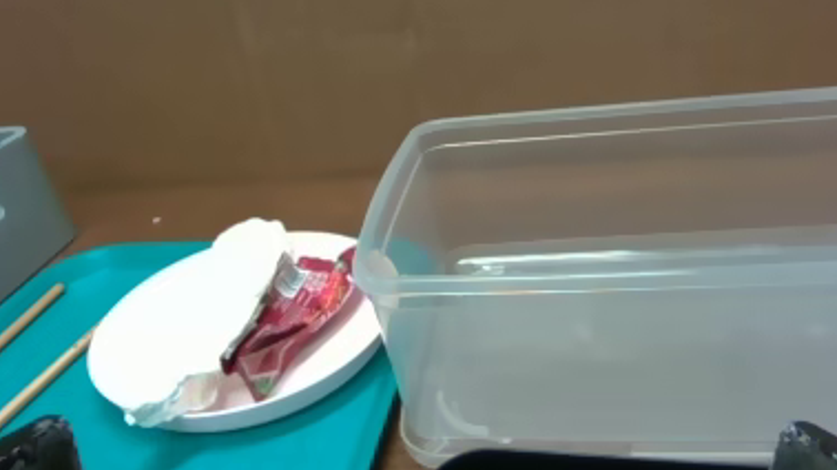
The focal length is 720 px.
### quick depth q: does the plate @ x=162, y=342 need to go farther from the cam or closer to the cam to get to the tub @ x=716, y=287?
Closer

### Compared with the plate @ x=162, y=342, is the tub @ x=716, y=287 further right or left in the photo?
Right

